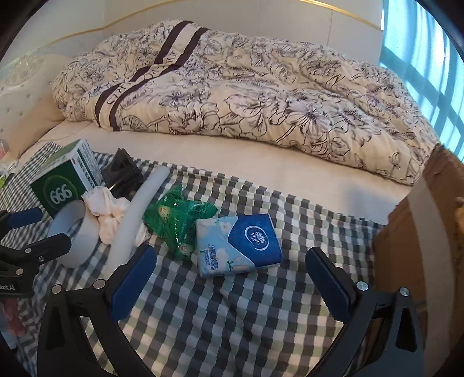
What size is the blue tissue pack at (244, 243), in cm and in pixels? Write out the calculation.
True span ~ 7.5 cm
Edges: (195, 249), (278, 240)
Apparent span = sqrt((278 - 195)**2 + (249 - 240)**2) = 83 px
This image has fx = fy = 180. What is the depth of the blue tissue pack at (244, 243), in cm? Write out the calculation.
Distance from the camera = focal length * true span / apparent span = 180 * 7.5 / 83 = 16.3 cm
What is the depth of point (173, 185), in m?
0.234
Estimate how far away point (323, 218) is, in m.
0.193
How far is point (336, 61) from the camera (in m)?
0.364
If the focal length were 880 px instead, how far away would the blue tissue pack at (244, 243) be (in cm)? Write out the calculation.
Distance from the camera = focal length * true span / apparent span = 880 * 7.5 / 83 = 79.5 cm
